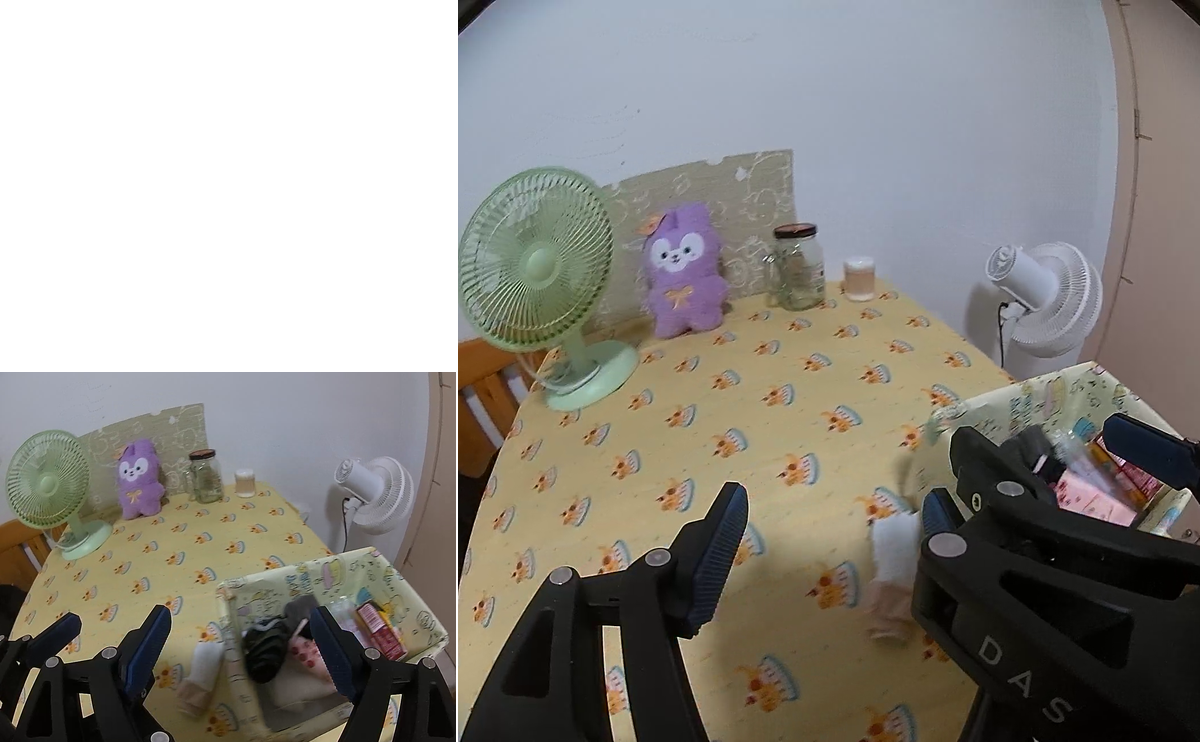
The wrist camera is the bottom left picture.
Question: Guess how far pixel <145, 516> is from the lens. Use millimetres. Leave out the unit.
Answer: 583

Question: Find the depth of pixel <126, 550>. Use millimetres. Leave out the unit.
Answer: 461

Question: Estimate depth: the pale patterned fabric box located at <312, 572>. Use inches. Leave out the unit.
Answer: 8.7

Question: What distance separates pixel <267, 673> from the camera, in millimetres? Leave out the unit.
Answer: 147

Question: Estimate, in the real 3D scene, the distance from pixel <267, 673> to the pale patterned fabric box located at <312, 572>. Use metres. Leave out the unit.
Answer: 0.121

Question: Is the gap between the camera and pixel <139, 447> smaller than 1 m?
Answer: Yes

